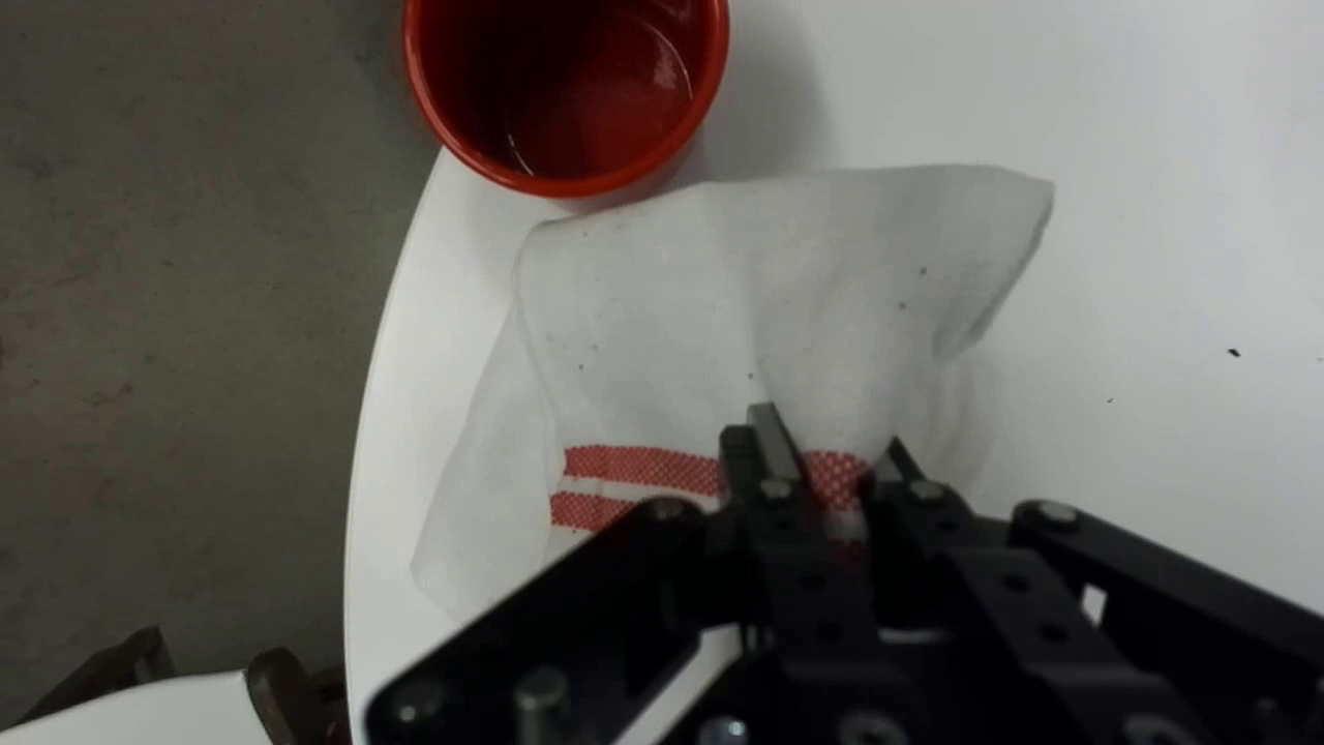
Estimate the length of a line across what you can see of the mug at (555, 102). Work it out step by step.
True size ≈ 8.4 cm
Endpoints: (417, 102), (713, 102)
Size in the image = 713 − 417 = 296 px
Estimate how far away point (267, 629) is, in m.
1.061
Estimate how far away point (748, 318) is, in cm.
17.1
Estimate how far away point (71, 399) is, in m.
1.049
